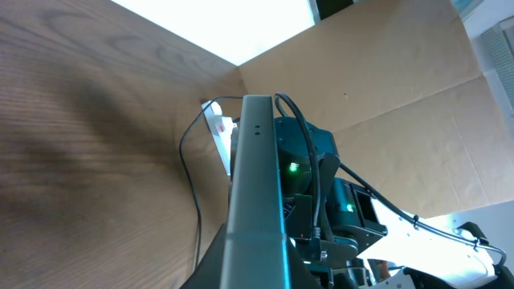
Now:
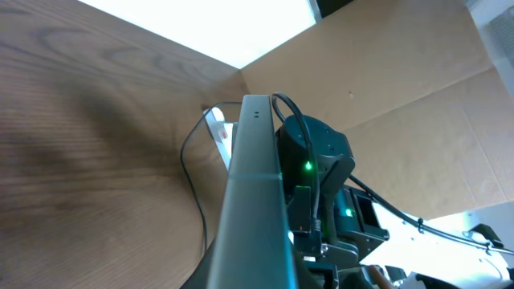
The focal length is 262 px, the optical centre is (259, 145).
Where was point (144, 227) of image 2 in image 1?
[141, 212]
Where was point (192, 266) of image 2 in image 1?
on the gripper
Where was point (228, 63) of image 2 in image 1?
[226, 60]
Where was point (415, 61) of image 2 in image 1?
[409, 66]
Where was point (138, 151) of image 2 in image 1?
[138, 138]
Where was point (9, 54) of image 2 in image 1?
[16, 34]
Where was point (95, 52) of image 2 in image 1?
[99, 38]
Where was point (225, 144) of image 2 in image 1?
[222, 137]
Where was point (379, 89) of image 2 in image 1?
[373, 92]
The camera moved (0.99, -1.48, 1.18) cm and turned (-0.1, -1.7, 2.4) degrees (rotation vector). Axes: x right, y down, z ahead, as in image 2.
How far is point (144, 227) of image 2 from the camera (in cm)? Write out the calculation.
Same point in image 1: (141, 212)
Lens distortion: small
With the camera's turn undone = (141, 212) rotated by (0.1, 1.7, -2.4) degrees = (153, 215)
Parallax in y = 215 - 227 = -12 px
Pixels from centre = 215 - 145 = 70 px
Depth = (focal length * move down - pixels from centre * move ahead) / parallax = (262 * (-1.48) - 70 * 1.18) / (-12) = (-387.76 - 82.6) / (-12) = -470.36 / (-12) = 39.2 cm
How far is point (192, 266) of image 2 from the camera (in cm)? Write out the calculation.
Same point in image 1: it moves with the camera, so can't triangulate
Depth ≈ 6.4 cm
